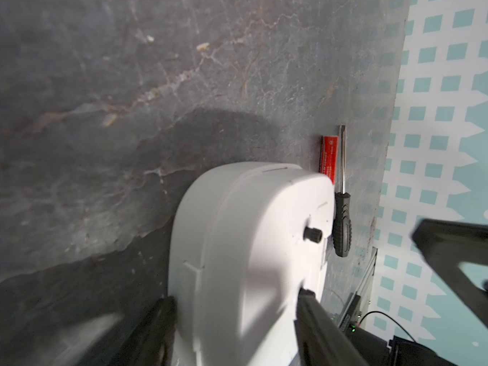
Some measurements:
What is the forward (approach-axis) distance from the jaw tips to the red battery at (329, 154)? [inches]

~5.3 inches.

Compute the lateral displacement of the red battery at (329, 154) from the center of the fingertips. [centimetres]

Right 8.6 centimetres.

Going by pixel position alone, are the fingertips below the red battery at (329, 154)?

Yes.

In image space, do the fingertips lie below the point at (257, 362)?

No.

